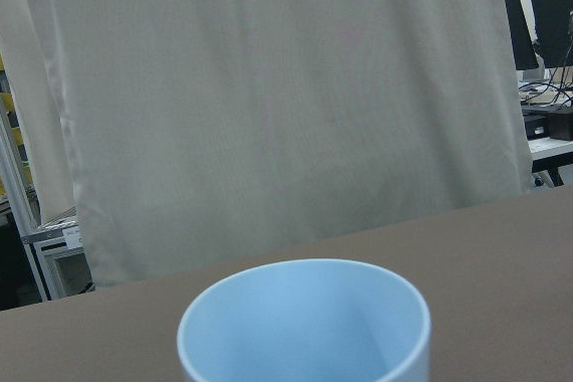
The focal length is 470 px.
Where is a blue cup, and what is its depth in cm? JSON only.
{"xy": [312, 336], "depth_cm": 18.5}
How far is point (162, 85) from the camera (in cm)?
103.6
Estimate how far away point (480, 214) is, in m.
0.479
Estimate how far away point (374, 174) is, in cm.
108.1
